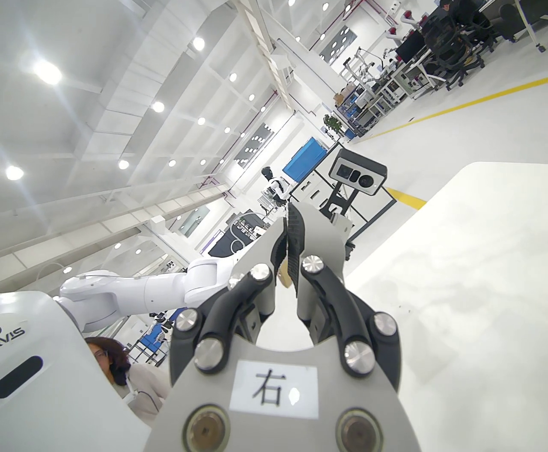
Which of these two is further from the camera: the surface at column 102, row 173, the surface at column 125, row 40? Reply in plain English.

As for the surface at column 102, row 173 and the surface at column 125, row 40, the farther away is the surface at column 102, row 173.

Looking at this photo, what's the depth of the surface at column 299, row 232? Reply in plain English.

From the viewpoint of this photo, the surface at column 299, row 232 is 0.10 meters away.

closer to camera: the surface at column 119, row 133 or the surface at column 471, row 149? Reply in plain English.

In the depth comparison of the surface at column 119, row 133 and the surface at column 471, row 149, the closer one is the surface at column 471, row 149.

Calculate the distance from the surface at column 102, row 173 to the surface at column 471, row 149. Reply in plain English.

The direct distance between the surface at column 102, row 173 and the surface at column 471, row 149 works out to 5.37 meters.

Estimate depth: the surface at column 93, row 294. Reply in plain English.

The distance between the lens and the surface at column 93, row 294 is 0.46 meters.

please estimate depth for the surface at column 392, row 275
Reply in plain English.

From where the picture was taken, the surface at column 392, row 275 is about 0.44 meters away.

How far is the surface at column 119, row 133 located from the surface at column 125, row 40? Reply in plain English.

The real-world distance between the surface at column 119, row 133 and the surface at column 125, row 40 is approximately 1.38 meters.

Between the surface at column 299, row 232 and the surface at column 392, row 275, what's the distance? Reply in plain English.

As the crow flies, the surface at column 299, row 232 to the surface at column 392, row 275 is 0.44 meters.

